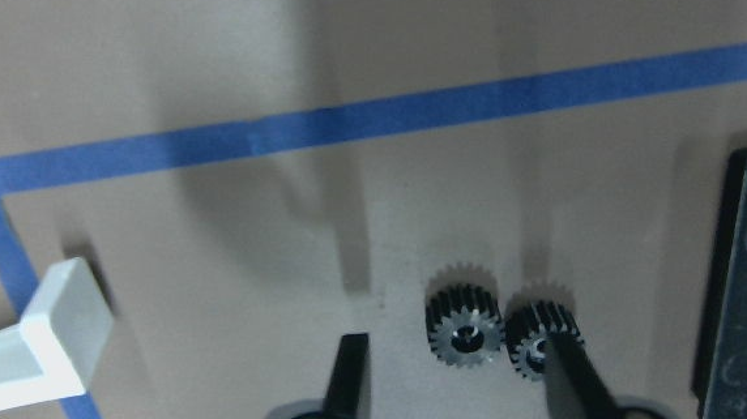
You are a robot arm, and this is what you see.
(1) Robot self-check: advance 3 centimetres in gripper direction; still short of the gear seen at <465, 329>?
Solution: No.
